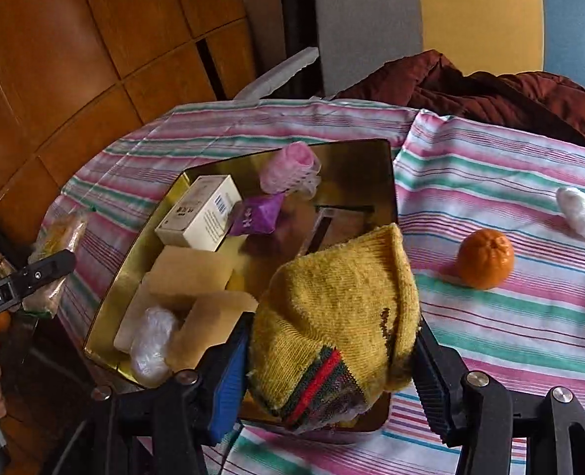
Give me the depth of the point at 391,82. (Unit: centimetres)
About 52.6 cm
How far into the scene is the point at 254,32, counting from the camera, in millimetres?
About 1278 mm
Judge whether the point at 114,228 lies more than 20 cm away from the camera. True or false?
True
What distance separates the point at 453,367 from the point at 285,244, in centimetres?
About 24.7 cm
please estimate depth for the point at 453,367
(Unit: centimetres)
About 7.5 cm
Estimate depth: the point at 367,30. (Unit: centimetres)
About 80.7 cm
